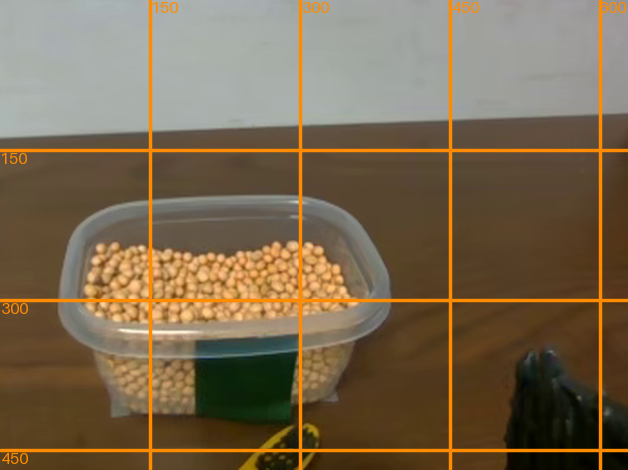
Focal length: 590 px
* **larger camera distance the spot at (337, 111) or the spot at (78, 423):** The spot at (337, 111)
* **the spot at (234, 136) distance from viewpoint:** 60.4 cm
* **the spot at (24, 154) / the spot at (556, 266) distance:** 46.5 cm
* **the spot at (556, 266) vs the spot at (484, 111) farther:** The spot at (484, 111)
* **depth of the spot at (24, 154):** 53.1 cm
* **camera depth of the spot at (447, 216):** 50.0 cm
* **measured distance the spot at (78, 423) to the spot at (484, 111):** 56.2 cm
